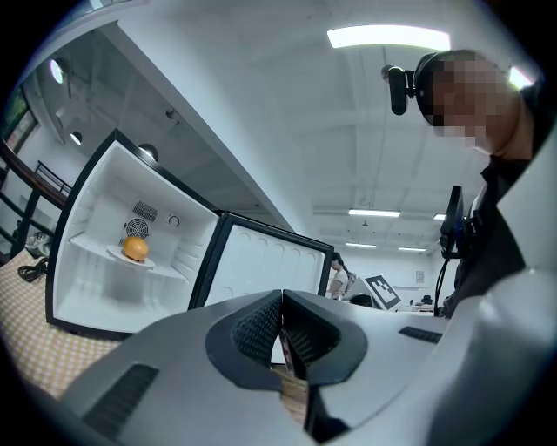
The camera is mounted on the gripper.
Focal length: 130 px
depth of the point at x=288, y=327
approx. 92 mm

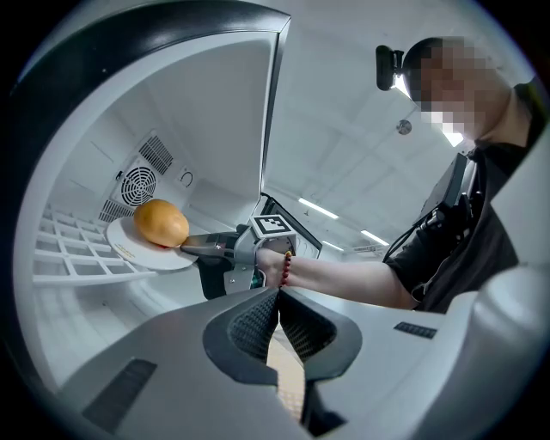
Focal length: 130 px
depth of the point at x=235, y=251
approx. 164 mm

